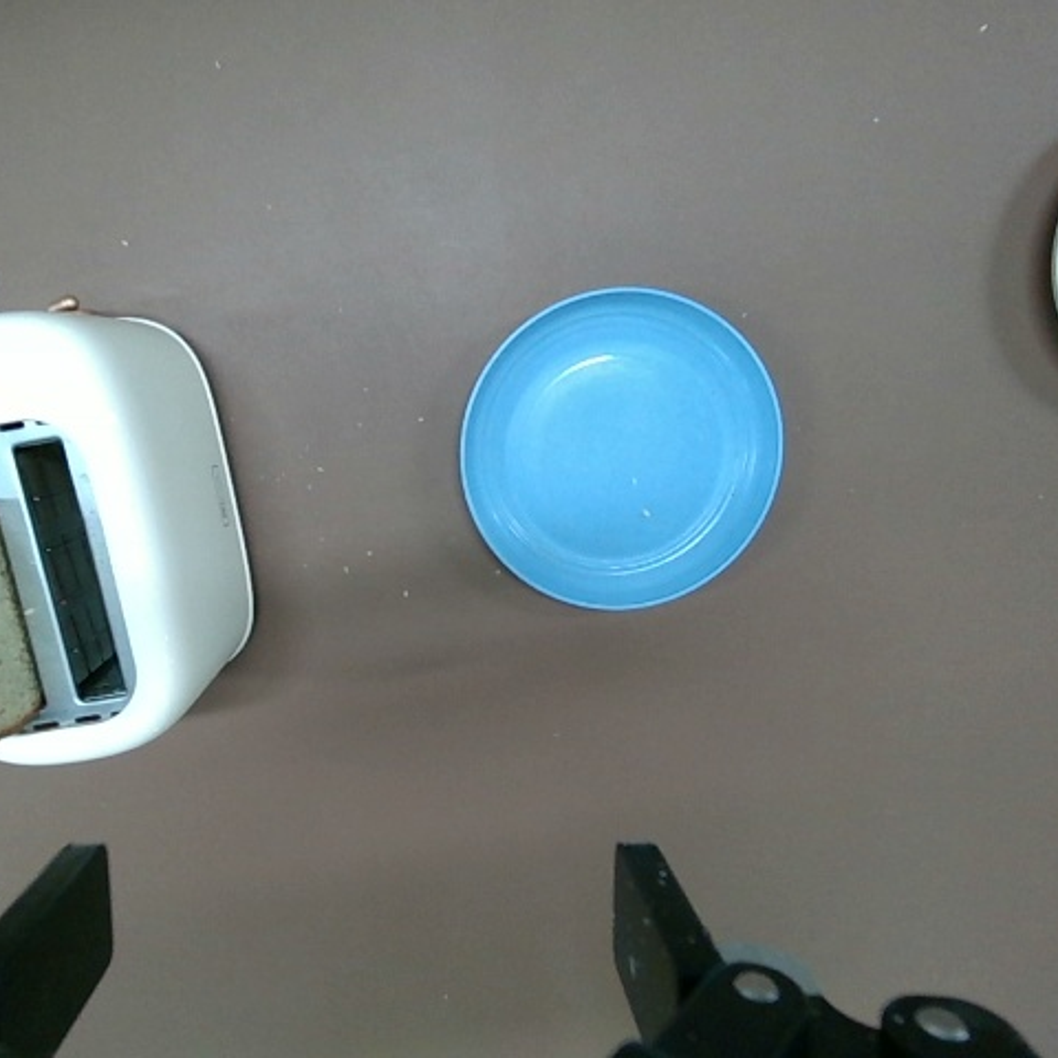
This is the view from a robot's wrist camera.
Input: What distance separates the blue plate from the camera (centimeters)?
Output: The estimated depth of the blue plate from the camera is 54.1 cm.
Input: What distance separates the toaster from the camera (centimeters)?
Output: The estimated depth of the toaster from the camera is 39.4 cm.
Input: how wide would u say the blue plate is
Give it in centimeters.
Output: The estimated width of the blue plate is 19.7 cm.
